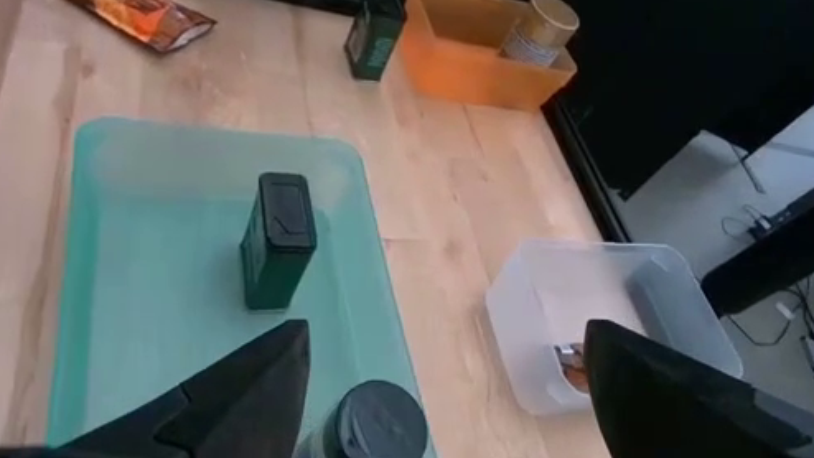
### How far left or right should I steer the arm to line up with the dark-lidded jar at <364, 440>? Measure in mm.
Approximately 23 mm left.

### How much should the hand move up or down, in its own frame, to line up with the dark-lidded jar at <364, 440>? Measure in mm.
You'd move 104 mm down.

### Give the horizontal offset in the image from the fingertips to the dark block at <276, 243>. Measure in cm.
That's 7.9 cm left.

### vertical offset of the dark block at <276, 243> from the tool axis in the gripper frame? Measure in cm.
You'd move 5.1 cm down.

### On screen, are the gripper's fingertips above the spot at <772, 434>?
Yes.

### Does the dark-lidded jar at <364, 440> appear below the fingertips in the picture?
Yes.

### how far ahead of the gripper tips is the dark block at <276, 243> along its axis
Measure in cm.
The dark block at <276, 243>: 19.2 cm.

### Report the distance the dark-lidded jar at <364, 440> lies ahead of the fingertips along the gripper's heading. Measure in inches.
3.6 in along the approach axis.

